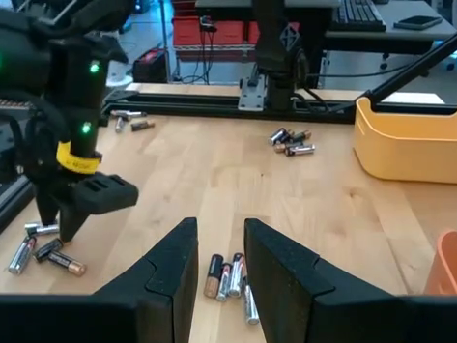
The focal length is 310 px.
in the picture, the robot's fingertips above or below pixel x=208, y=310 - Above.
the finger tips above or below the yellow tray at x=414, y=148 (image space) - Below.
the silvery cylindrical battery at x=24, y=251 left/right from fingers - Left 0.219 meters.
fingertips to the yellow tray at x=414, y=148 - 0.430 meters.
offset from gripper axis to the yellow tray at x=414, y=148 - Right 0.286 meters, down 0.052 meters.
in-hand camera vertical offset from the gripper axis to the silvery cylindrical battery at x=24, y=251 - Down 0.156 meters.
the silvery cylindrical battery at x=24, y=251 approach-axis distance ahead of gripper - 0.223 meters.
